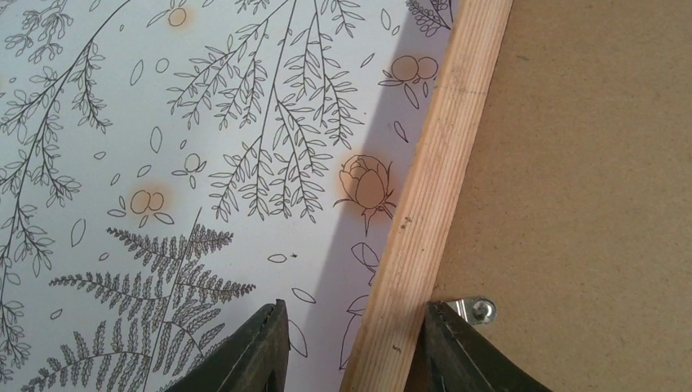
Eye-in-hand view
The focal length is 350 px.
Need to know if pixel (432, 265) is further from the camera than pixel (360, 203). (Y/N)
N

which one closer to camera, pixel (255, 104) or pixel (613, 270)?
pixel (613, 270)

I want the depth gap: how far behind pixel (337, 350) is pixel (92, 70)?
roughly 0.04 m

